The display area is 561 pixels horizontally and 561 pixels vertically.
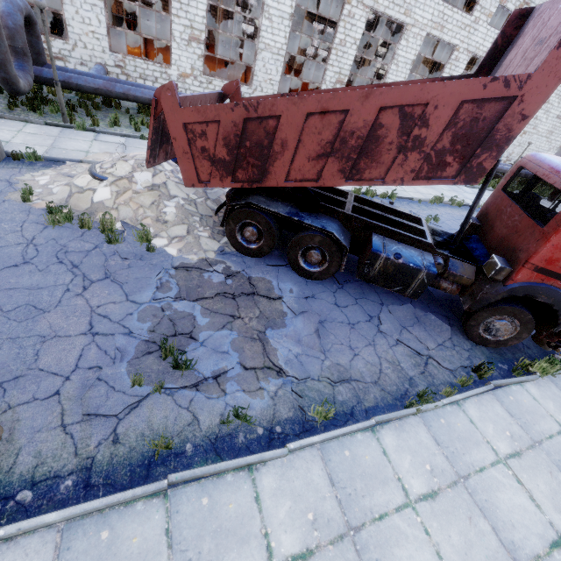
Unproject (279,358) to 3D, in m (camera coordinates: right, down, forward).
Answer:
(-0.02, 1.38, 4.93)

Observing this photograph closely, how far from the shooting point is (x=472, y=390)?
5.34m

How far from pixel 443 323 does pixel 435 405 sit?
2.54 meters

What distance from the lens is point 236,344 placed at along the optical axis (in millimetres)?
4988

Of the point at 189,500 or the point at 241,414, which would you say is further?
the point at 241,414

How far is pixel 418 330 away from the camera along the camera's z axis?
6.47 meters

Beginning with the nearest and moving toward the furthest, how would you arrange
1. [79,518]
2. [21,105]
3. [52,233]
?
[79,518], [52,233], [21,105]

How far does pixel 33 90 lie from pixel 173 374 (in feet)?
50.0

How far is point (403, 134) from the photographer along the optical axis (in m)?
4.50

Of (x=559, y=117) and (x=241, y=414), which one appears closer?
(x=241, y=414)

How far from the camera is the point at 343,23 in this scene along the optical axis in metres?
16.1

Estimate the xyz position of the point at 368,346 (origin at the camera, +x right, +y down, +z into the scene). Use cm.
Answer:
(180, 135, 573)

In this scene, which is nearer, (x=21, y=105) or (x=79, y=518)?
(x=79, y=518)

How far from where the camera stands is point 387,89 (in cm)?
420

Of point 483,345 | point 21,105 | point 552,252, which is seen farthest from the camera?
point 21,105

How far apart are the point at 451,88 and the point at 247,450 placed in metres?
5.79

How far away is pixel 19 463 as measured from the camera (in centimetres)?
311

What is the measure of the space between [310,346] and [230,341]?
151cm

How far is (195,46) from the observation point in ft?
48.4

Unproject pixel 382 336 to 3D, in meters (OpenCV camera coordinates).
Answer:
(2.21, 1.20, 6.06)

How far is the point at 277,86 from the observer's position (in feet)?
56.4

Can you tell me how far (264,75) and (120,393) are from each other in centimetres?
1874

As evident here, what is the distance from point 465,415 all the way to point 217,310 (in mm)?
4929
